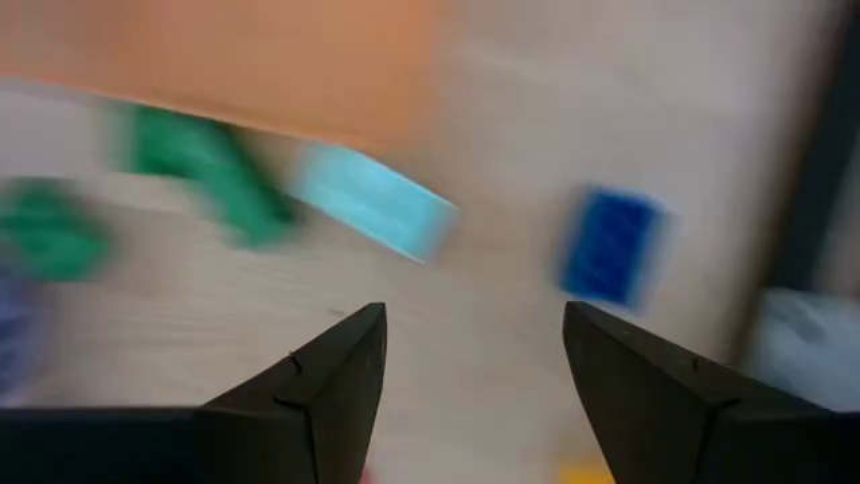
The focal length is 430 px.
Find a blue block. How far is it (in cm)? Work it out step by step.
Pixel: (608, 245)
Edges: (570, 233), (652, 258)
Size in pixels = √((652 - 570)² + (258 - 233)²) = 86 px
Real size ≈ 4.1 cm
Distance = focal length · real size / size in pixels = 430 · 4.1 / 86 = 20.5 cm
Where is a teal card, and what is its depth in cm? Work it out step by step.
Pixel: (376, 202)
Edges: (293, 157), (444, 237)
Size in pixels = √((444 - 293)² + (237 - 157)²) = 171 px
Real size ≈ 8.4 cm
Distance = focal length · real size / size in pixels = 430 · 8.4 / 171 = 21.1 cm
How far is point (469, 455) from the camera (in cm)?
23.2
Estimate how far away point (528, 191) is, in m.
0.209
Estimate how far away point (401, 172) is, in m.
0.211
